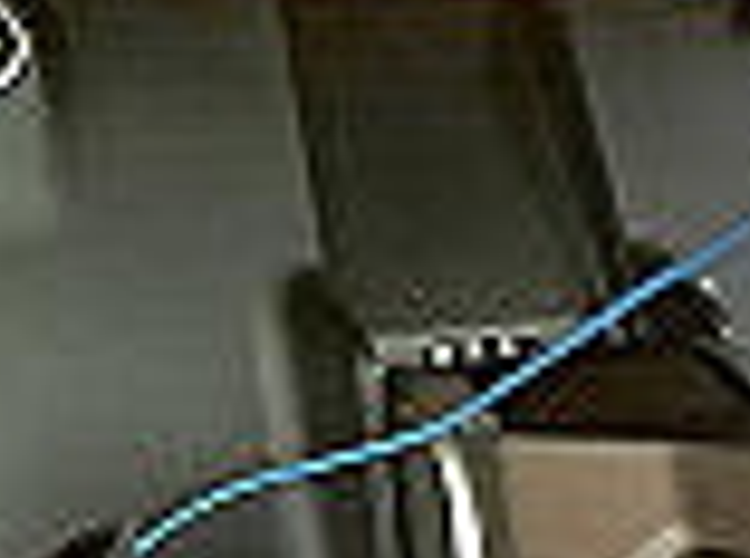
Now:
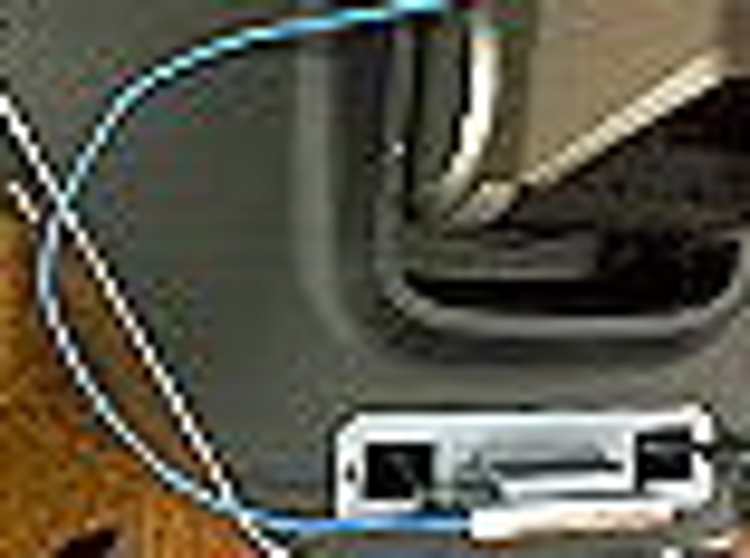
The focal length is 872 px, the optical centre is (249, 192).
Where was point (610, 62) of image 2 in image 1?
[584, 514]
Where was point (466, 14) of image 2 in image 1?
[433, 448]
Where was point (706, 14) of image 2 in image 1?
[662, 484]
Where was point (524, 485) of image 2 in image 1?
out of view
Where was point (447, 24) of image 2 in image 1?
[415, 462]
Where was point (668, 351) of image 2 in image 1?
out of view
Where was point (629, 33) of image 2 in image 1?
[594, 487]
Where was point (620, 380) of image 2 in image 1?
out of view
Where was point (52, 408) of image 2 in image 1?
out of view
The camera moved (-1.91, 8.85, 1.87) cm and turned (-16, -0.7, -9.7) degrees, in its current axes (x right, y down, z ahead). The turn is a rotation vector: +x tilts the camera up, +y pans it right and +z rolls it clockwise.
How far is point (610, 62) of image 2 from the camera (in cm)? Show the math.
Same point in image 1: (584, 514)
Lens distortion: small
Without the rotation = (584, 514) rotated by (16, 0.7, 9.7) degrees = (538, 307)
Disparity in y = 307 − 62 = 245 px
Pixels from centre = 307 − 192 = 115 px
Depth = (focal length × move down − pixels from centre × move ahead) ÷ disparity = (872 × 8.85 − 115 × 1.87) ÷ 245 = (7717.2 − 215.05) ÷ 245 = 7502.15 ÷ 245 = 30.6 cm
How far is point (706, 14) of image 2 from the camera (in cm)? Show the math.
Same point in image 1: (662, 484)
Lens distortion: small
Without the rotation = (662, 484) rotated by (16, 0.7, 9.7) degrees = (617, 294)
Disparity in y = 294 − 14 = 280 px
Pixels from centre = 294 − 192 = 102 px
Depth = (focal length × move down − pixels from centre × move ahead) ÷ disparity = (872 × 8.85 − 102 × 1.87) ÷ 280 = (7717.2 − 190.74) ÷ 280 = 7526.46 ÷ 280 = 26.9 cm
